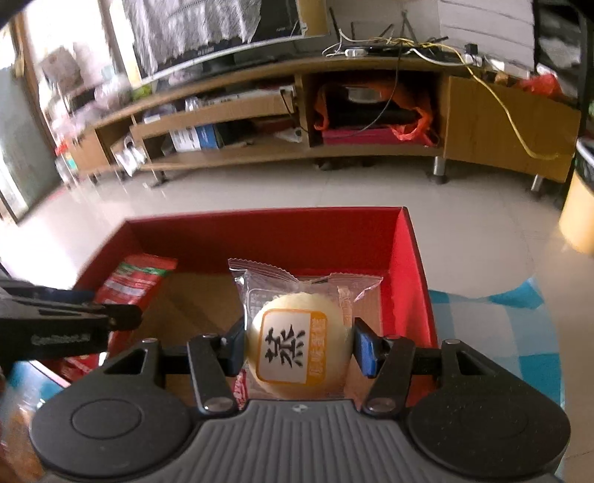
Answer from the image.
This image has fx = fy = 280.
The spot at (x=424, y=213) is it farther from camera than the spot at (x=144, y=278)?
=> yes
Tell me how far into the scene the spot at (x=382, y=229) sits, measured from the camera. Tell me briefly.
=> Depth: 222 mm.
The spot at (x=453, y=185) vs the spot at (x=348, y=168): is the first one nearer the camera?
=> yes
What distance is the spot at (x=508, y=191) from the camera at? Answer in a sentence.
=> I'd estimate 711 mm.
